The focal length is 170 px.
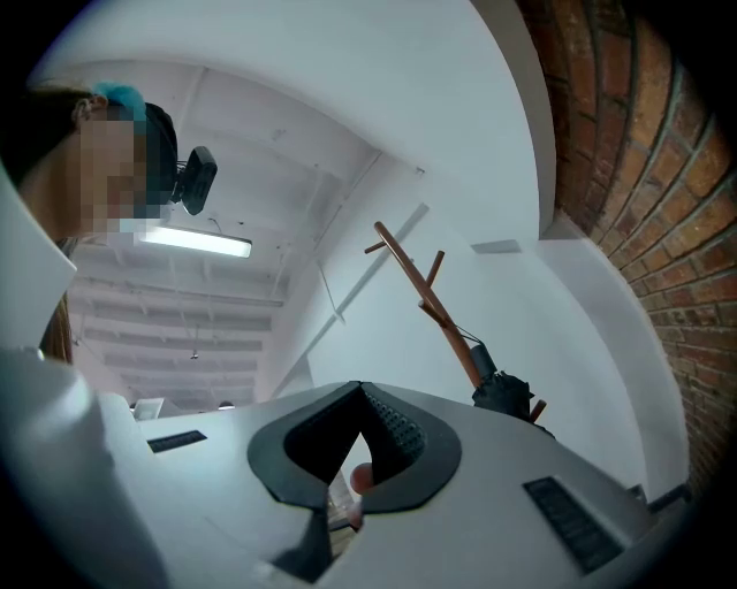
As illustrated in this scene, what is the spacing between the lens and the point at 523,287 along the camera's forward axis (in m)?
0.655

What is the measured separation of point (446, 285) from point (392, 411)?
98.9 centimetres

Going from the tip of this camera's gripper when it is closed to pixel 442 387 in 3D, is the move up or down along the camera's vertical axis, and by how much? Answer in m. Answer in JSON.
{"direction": "down", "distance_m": 0.493}

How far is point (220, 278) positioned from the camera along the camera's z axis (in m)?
2.110

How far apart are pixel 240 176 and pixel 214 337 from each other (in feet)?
10.296

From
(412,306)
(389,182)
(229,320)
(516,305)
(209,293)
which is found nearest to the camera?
(516,305)

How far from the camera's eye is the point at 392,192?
127.4cm

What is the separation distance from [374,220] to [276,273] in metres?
1.792

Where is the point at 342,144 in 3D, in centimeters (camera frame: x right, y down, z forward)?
(-24.6, -138.9, 132.4)

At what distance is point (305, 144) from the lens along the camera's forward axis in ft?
3.996

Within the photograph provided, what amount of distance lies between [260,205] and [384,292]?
5.095 ft

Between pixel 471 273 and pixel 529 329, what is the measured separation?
402mm

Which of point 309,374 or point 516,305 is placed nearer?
point 516,305

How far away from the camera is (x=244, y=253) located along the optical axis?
1.508 meters

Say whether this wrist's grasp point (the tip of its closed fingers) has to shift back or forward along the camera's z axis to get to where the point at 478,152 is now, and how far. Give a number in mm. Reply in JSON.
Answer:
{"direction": "forward", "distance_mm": 279}

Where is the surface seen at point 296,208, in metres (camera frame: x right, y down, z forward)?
(-0.794, -0.924, 1.720)

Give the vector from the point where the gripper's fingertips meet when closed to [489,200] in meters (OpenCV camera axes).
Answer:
(0.559, -0.475, 0.540)

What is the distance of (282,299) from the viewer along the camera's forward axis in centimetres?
279.5

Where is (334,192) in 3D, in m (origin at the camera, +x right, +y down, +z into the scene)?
(-0.375, -1.094, 1.725)

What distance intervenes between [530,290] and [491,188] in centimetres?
48.7

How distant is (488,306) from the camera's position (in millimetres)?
772

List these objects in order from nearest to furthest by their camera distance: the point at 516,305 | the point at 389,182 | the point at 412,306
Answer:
1. the point at 516,305
2. the point at 412,306
3. the point at 389,182

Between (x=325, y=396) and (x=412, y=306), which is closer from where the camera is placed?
(x=325, y=396)

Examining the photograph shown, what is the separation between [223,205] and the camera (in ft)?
4.407

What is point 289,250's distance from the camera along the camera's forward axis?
2.116 meters

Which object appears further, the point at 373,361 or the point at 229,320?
the point at 229,320

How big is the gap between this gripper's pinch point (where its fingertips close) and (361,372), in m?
1.434
